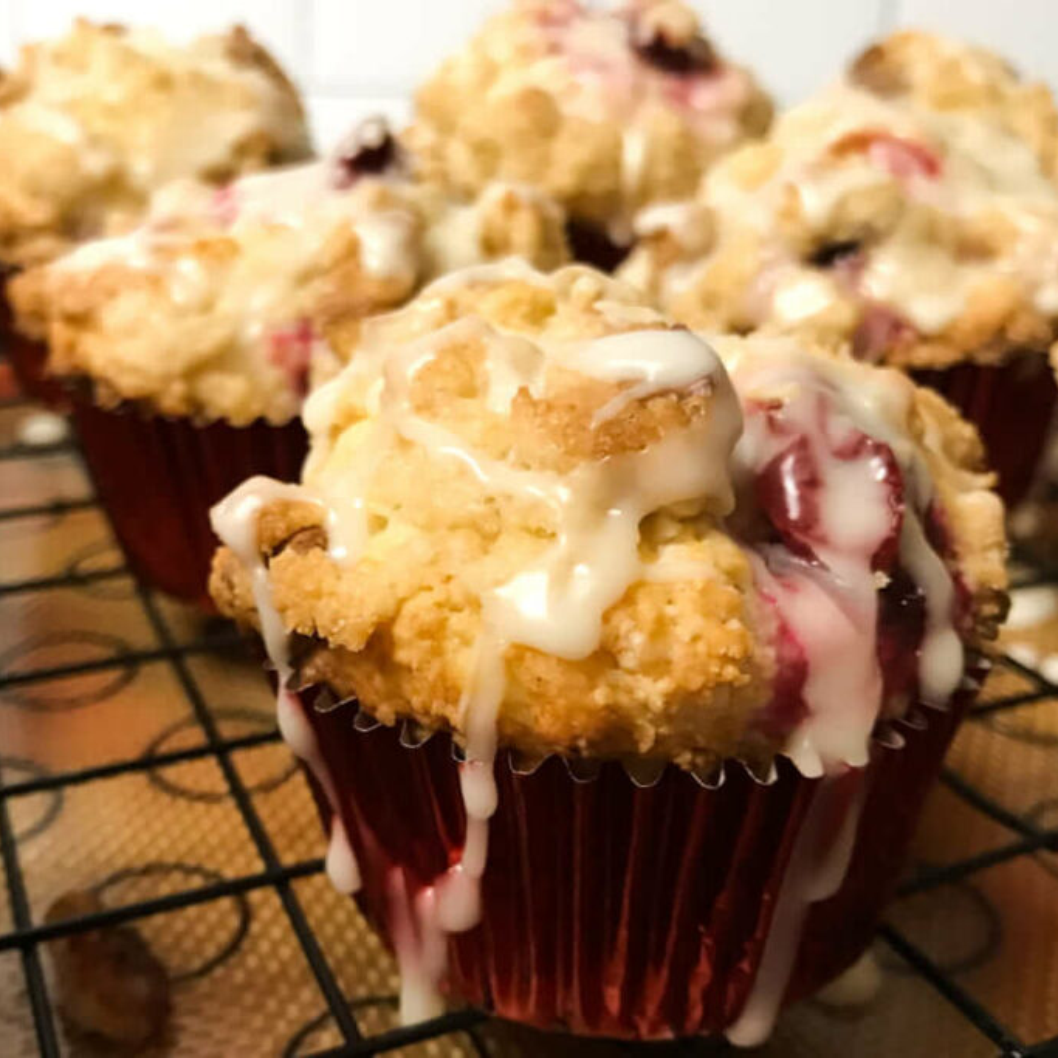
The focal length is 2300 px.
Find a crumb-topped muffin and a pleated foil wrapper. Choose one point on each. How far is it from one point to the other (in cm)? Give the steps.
Crumb-topped muffin: pixel (612, 645), depth ≈ 21.0 cm
Pleated foil wrapper: pixel (628, 871), depth ≈ 22.2 cm
Difference across the image ≈ 2.3 cm
Depth difference = 22.2 - 21.0 = 1.2 cm
Total distance = sqrt(difference across the image^2 + depth difference^2) = sqrt(2.3^2 + 1.2^2) = 2.6 cm
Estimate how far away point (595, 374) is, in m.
0.217
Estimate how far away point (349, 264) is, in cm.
29.6
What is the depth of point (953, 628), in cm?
22.6
